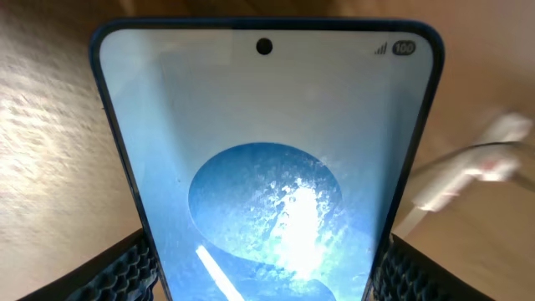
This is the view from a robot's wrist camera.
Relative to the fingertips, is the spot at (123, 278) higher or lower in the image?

Lower.

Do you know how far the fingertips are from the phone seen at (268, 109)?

5.4 centimetres.

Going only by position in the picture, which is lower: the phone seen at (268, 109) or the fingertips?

The fingertips.

